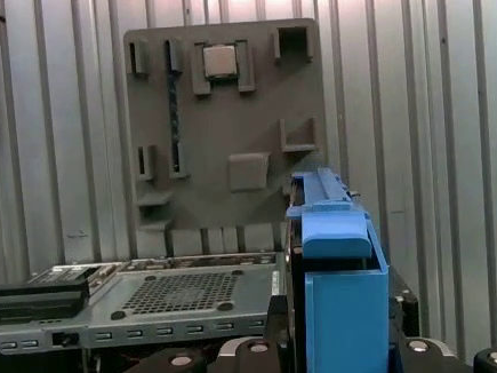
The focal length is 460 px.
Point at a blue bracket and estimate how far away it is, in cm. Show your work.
Pixel: (345, 300)
Edge pixels: (304, 277), (388, 267)
Size in the image = √((388 − 304)² + (277 − 267)²) = 85 px
Actual size ≈ 2.1 cm
Depth = focal length × actual size / size in the image = 460 × 2.1 / 85 = 11.4 cm
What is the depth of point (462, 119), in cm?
50.7
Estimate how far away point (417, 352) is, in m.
0.107
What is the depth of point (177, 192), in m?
0.492
